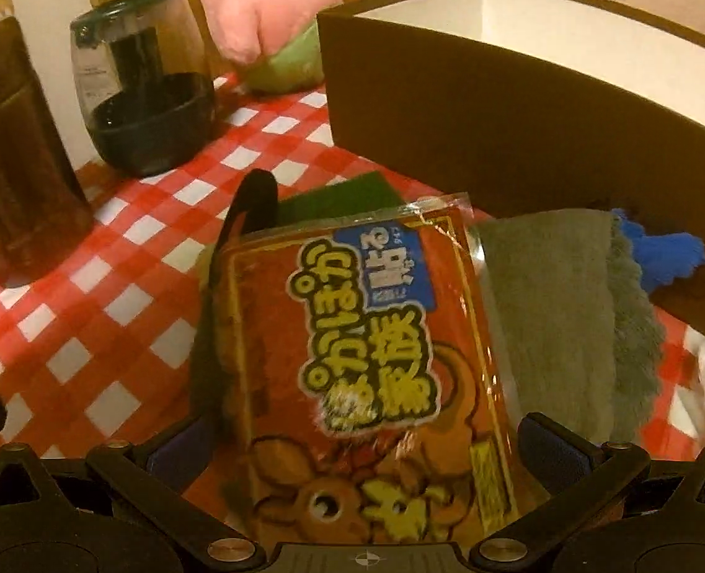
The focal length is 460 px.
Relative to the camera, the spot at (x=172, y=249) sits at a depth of 0.31 metres.
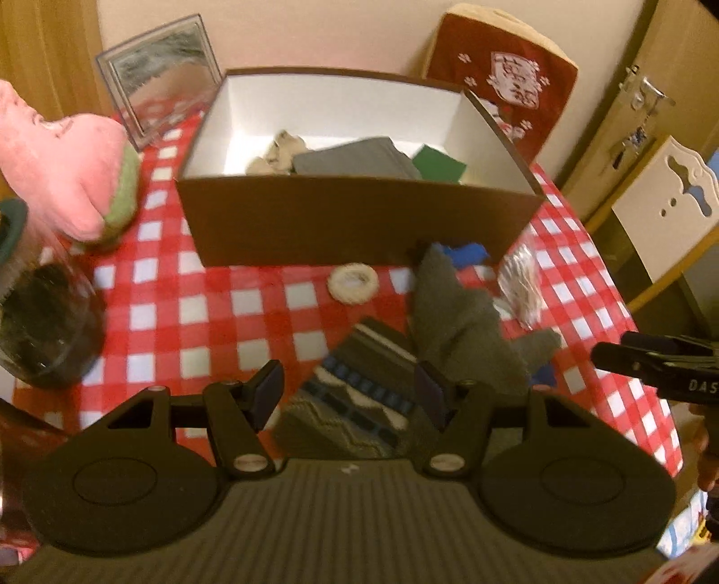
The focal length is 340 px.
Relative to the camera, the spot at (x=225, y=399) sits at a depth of 0.09 metres.
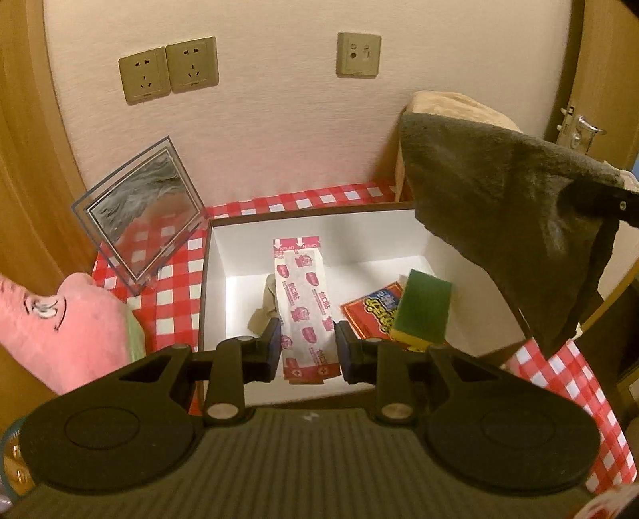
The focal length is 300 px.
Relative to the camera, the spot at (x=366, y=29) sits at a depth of 0.42 metres.
